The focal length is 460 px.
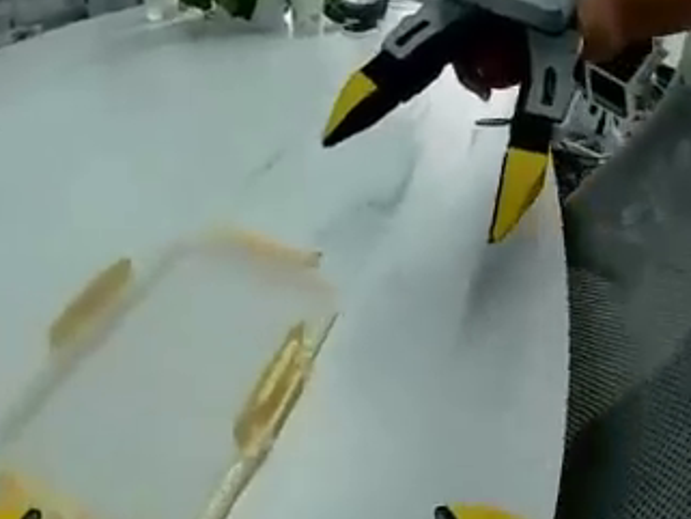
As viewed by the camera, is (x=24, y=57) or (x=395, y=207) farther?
(x=24, y=57)

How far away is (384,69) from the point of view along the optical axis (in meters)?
0.260

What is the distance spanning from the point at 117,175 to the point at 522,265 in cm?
31.2

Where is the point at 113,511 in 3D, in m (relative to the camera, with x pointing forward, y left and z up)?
(0.138, 0.086, -0.096)

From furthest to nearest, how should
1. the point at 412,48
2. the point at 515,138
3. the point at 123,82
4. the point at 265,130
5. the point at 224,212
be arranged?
1. the point at 123,82
2. the point at 265,130
3. the point at 224,212
4. the point at 412,48
5. the point at 515,138

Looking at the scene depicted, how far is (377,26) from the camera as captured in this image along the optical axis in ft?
3.139

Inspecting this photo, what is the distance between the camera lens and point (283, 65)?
60.6 cm

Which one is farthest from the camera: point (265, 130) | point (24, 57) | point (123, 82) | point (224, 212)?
point (24, 57)

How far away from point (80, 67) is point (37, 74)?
0.091m

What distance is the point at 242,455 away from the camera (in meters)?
0.168

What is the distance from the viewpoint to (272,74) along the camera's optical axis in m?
0.566

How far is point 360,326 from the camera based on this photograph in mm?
233

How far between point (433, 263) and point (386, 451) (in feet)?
0.438

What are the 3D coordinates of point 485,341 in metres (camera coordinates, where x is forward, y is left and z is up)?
(0.235, -0.076, -0.042)

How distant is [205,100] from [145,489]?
429 mm

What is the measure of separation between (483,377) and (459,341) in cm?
2.5

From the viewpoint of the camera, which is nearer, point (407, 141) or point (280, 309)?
point (280, 309)

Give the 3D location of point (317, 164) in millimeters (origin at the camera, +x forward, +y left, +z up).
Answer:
(365, 21, 77)

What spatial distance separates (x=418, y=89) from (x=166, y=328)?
0.208 meters

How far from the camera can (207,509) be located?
5.79 inches

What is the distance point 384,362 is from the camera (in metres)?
0.216

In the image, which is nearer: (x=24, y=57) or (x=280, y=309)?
(x=280, y=309)

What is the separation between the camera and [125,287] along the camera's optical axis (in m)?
0.233
